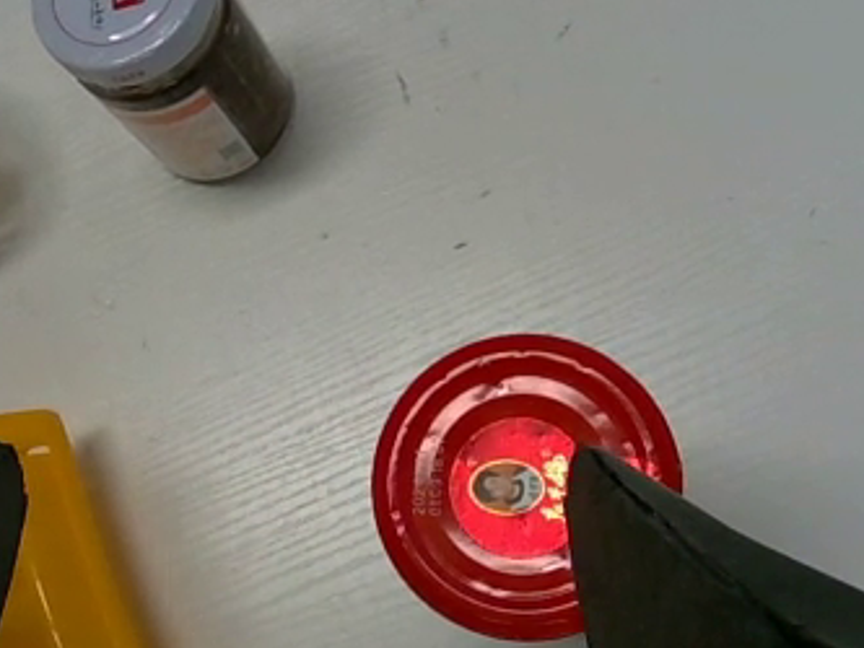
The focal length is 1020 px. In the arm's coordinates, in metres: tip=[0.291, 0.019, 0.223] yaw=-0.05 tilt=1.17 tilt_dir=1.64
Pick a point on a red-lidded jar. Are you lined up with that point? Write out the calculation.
Red-lidded jar: pixel (481, 439)
Going straight down, the gripper lands at: (402, 525)
Gap right in the picture ≈ 0.017 m
Gap up in the picture ≈ 0.018 m
Picture right, in the arm's axes = (cos(yaw), sin(yaw)) = (cos(-0.05), sin(-0.05)) = (0.999, -0.050)
Picture up, in the arm's axes = (-sin(yaw), cos(yaw)) = (0.050, 0.999)
Move = gap right × picture right + gap up × picture up = 0.017 × (0.999, -0.050) + 0.018 × (0.050, 0.999) = (0.018, 0.017) m
Target = tip + move = (0.291, 0.019) + (0.018, 0.017) = (0.309, 0.036) m
Length of the move = √(0.018² + 0.017²) = 0.025 m
Lined up (within 0.02 m)? 0.025 ≥ 0.02, so no
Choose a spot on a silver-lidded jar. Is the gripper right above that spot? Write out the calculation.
Silver-lidded jar: pixel (141, 16)
Going straight down, the gripper lands at: (402, 525)
Gap right in the picture ≈ -0.088 m
Gap up in the picture ≈ 0.163 m
Picture right, in the arm's axes = (cos(yaw), sin(yaw)) = (cos(-0.05), sin(-0.05)) = (0.999, -0.050)
Picture up, in the arm's axes = (-sin(yaw), cos(yaw)) = (0.050, 0.999)
Move = gap right × picture right + gap up × picture up = -0.088 × (0.999, -0.050) + 0.163 × (0.050, 0.999) = (-0.080, 0.167) m
Target = tip + move = (0.291, 0.019) + (-0.080, 0.167) = (0.211, 0.186) m
Length of the move = √((-0.080)² + 0.167²) = 0.185 m
Lined up (within 0.02 m)? 0.185 ≥ 0.02, so no
